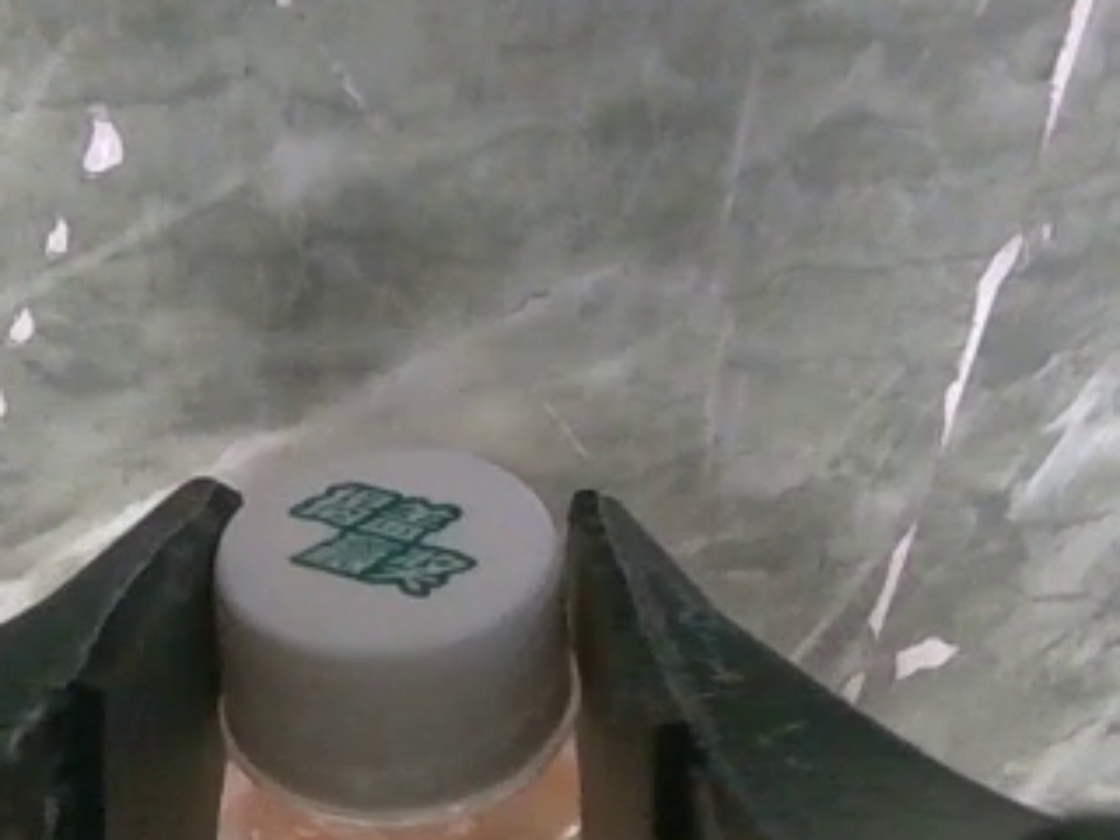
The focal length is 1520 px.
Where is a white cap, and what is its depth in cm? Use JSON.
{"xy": [383, 558], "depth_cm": 12.9}
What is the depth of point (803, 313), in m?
0.171
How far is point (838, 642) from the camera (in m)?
0.198
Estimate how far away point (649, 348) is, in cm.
16.9
